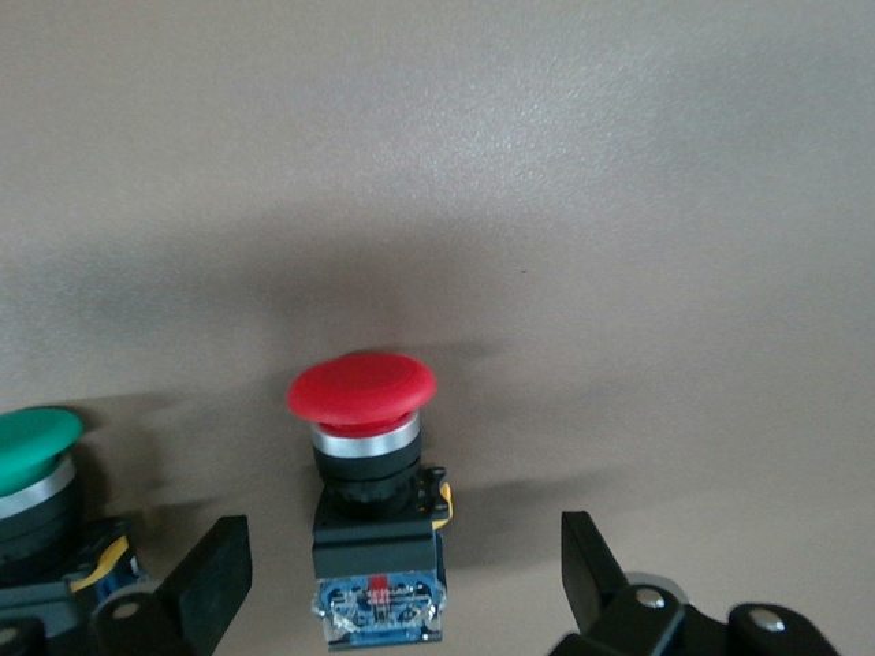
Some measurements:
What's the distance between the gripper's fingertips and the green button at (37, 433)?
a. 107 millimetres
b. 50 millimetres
a.
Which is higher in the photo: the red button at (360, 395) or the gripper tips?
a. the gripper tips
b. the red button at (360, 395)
b.
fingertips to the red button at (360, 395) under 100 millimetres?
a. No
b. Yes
b.
